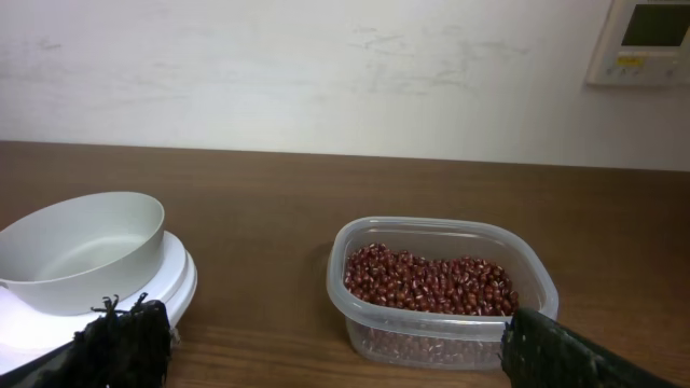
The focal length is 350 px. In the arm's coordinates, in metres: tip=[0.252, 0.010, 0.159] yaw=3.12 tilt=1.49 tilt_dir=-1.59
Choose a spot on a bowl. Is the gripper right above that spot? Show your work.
Bowl: pixel (80, 249)
Going straight down, the gripper lands: below the picture
Offset right in the picture ~ -0.241 m
Offset up in the picture ~ 0.184 m
Picture right, in the arm's axes = (cos(yaw), sin(yaw)) = (cos(3.12), sin(3.12)) = (-1.000, 0.022)
Picture up, in the arm's axes = (-sin(yaw), cos(yaw)) = (-0.022, -1.000)
Move = offset right * picture right + offset up * picture up = -0.241 * (-1.000, 0.022) + 0.184 * (-0.022, -1.000) = (0.237, -0.189) m
Target = tip + move = (0.252, 0.010) + (0.237, -0.189) = (0.489, -0.179) m
Length of the move = sqrt(0.237**2 + (-0.189)**2) = 0.303 m
Lined up (within 0.02 m)? 0.303 >= 0.02, so no
